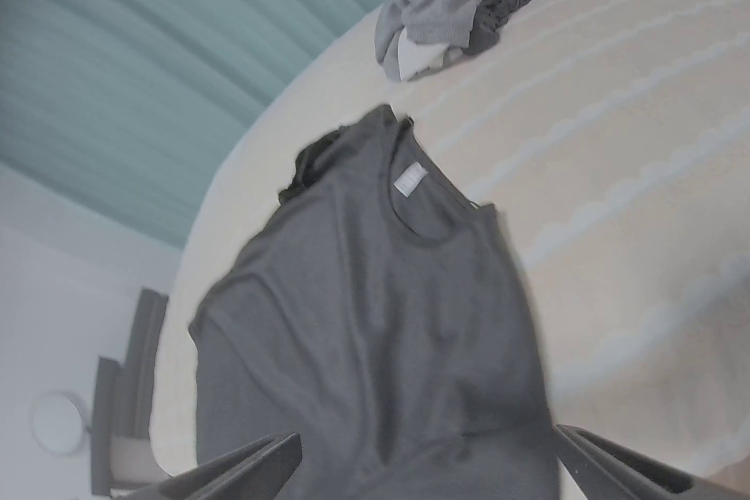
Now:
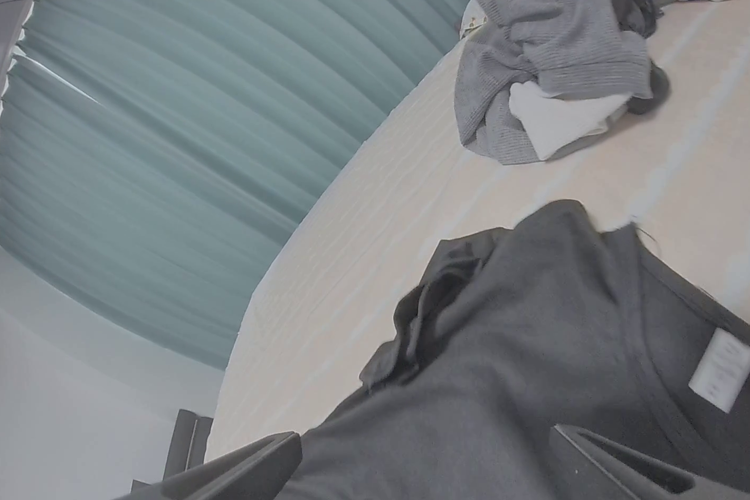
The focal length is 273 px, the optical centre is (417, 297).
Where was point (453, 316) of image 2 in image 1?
[323, 160]
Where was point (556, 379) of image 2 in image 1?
[352, 186]
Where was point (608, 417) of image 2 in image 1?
[363, 199]
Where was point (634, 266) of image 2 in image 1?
[398, 136]
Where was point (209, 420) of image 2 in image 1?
[166, 297]
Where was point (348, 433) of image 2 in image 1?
[268, 234]
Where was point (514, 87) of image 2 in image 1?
[404, 30]
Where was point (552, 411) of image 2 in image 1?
[346, 199]
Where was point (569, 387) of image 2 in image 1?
[355, 189]
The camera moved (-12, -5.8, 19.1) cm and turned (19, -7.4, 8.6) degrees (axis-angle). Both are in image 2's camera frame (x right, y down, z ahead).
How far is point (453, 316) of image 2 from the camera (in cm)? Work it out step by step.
Match in image 1: (323, 160)
Lens distortion: too large to triangulate
Depth by eye ≈ 19.5 cm
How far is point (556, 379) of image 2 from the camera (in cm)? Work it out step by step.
Match in image 1: (352, 186)
Lens distortion: too large to triangulate
Depth by eye ≈ 13.7 cm
